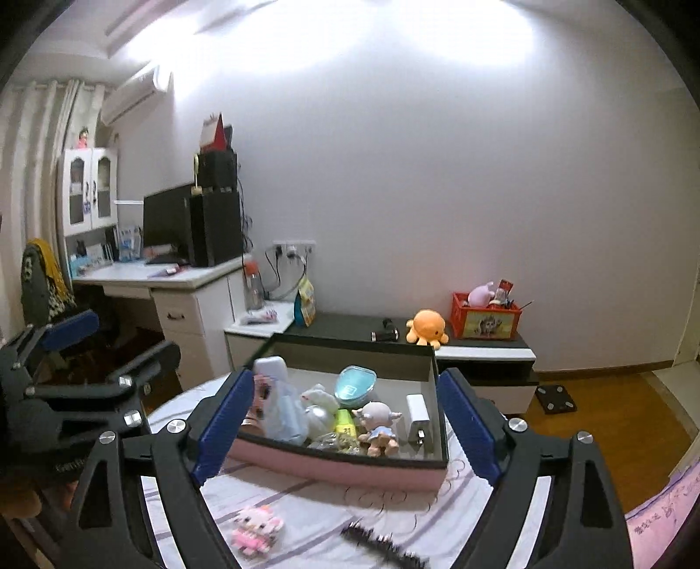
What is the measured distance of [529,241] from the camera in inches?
45.18

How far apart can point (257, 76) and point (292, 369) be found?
1607 millimetres

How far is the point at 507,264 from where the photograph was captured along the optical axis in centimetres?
121.1

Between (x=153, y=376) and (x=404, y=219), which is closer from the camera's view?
(x=153, y=376)

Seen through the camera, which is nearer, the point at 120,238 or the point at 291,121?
the point at 291,121

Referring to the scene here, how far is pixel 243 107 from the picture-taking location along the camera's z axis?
46.23 inches

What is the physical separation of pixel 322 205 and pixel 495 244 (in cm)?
90.3

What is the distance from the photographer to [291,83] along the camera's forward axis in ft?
3.583

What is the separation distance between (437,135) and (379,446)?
1.322 meters

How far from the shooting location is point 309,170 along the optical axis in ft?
4.098

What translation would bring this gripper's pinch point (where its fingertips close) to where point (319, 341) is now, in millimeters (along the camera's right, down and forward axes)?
(-43, 33, 320)

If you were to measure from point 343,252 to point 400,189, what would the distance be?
42.8 cm

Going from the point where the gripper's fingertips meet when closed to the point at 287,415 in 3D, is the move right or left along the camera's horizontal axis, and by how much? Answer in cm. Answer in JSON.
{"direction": "left", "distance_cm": 6.4}

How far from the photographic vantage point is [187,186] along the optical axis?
48.33 inches

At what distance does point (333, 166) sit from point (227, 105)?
2.645 feet

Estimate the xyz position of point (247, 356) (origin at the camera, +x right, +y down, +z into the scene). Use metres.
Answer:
(-0.466, 0.267, 1.218)

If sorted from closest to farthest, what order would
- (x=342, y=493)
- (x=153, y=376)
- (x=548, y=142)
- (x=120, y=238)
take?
(x=153, y=376) < (x=342, y=493) < (x=548, y=142) < (x=120, y=238)

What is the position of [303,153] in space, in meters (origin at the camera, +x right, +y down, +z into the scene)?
(-0.208, -0.746, 1.224)

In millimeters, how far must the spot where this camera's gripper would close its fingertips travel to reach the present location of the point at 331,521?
191

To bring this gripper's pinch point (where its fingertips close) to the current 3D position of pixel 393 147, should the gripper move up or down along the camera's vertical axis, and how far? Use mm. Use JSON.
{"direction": "up", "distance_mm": 773}

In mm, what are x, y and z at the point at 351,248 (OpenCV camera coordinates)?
(36, -259, 1345)

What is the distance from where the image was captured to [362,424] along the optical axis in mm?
301

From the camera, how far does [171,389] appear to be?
1.349 meters

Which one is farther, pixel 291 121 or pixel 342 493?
pixel 291 121

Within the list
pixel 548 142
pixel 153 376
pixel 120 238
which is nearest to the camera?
pixel 153 376

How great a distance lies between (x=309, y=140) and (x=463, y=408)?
1415 mm

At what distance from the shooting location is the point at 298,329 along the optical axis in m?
1.272
